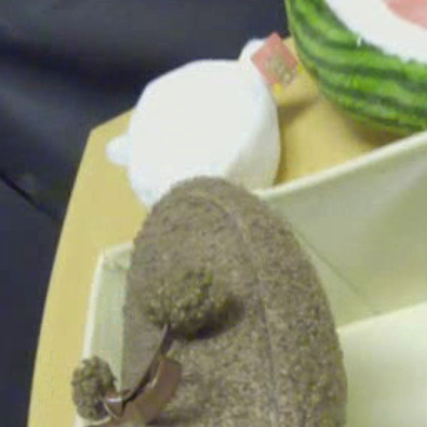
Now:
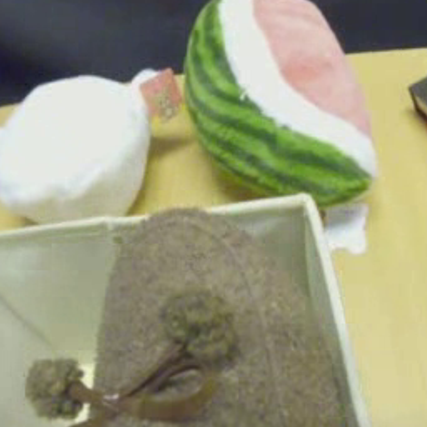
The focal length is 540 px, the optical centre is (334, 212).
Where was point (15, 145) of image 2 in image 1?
[142, 148]
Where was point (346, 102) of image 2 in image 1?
out of view
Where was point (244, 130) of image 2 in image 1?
[371, 74]
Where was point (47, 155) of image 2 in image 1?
[177, 150]
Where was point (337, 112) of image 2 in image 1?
out of view
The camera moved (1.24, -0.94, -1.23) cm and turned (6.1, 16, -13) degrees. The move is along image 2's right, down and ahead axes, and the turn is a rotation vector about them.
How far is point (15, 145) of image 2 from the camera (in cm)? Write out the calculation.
Same point in image 1: (142, 148)
Lens distortion: too large to triangulate
Estimated depth ~ 39.6 cm
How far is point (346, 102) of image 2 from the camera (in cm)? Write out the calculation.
Same point in image 1: out of view, so can't triangulate
Estimated depth ~ 41.8 cm
